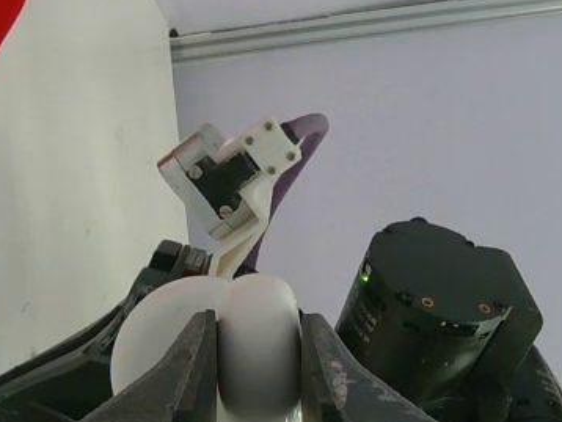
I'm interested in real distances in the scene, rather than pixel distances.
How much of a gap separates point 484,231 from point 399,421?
877 millimetres

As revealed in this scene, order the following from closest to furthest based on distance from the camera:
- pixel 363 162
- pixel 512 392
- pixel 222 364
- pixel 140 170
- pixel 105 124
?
pixel 222 364 → pixel 512 392 → pixel 105 124 → pixel 140 170 → pixel 363 162

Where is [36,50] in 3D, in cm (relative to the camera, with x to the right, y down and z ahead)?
(-16.6, -10.8, 41.7)

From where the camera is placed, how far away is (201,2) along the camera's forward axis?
0.859 metres

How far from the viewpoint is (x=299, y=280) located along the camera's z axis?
2.994 ft

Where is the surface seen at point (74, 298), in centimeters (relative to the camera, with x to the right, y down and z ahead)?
(-14.6, 6.2, 42.6)

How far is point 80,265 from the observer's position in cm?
44.8

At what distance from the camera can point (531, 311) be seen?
0.754ft

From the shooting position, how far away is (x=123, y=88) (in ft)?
2.053

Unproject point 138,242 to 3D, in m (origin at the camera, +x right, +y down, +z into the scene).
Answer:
(-0.142, 0.032, 0.608)

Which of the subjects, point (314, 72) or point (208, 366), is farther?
point (314, 72)

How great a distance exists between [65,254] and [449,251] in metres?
0.283

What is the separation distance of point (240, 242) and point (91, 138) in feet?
1.013

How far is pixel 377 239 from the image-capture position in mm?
232

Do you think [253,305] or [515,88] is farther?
[515,88]

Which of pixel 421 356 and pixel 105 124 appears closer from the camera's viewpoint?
pixel 421 356

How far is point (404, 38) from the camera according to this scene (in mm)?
950

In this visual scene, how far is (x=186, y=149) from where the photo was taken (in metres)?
0.240

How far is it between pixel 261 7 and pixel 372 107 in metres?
0.220

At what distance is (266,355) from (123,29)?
1.902 feet

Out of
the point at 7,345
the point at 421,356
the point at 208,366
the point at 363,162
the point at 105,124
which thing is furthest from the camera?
the point at 363,162

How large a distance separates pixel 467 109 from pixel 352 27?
21.2cm

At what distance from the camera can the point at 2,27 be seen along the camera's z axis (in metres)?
0.296
